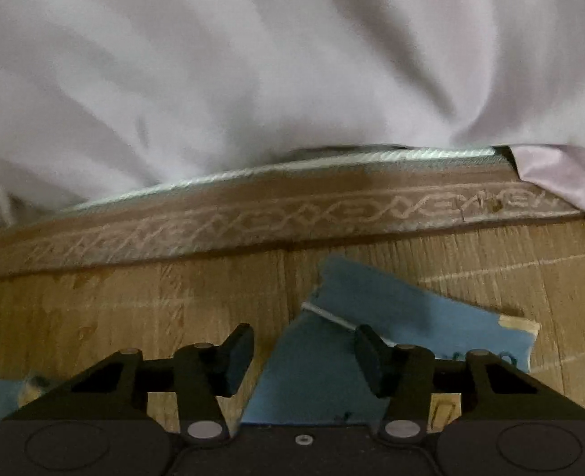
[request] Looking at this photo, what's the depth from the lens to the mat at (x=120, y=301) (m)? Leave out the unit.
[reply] 0.186
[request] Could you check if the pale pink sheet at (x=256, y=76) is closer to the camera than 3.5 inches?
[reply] No.
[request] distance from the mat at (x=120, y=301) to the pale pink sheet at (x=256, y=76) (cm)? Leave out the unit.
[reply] 15.4
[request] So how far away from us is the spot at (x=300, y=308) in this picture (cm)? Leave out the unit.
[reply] 17.1
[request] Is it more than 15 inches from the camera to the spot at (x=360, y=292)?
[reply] No.
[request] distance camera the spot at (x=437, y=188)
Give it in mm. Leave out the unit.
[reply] 186
